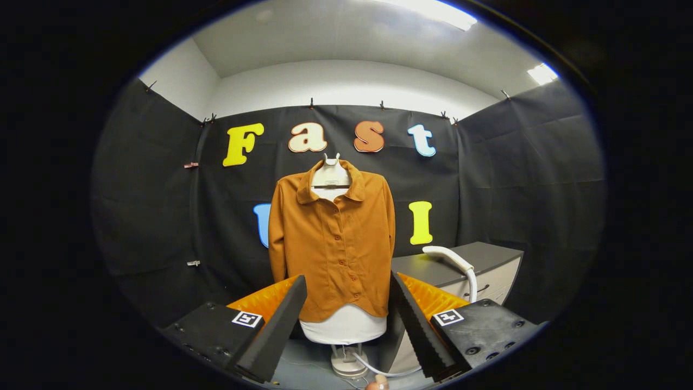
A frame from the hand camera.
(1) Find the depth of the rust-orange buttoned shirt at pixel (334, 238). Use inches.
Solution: 21.7 inches
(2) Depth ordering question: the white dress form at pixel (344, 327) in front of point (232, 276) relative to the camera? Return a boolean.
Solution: True
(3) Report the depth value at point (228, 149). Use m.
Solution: 0.869 metres
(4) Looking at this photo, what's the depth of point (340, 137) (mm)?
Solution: 1039 millimetres
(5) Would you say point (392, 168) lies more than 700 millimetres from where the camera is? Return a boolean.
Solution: True
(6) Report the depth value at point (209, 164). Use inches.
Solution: 32.9 inches
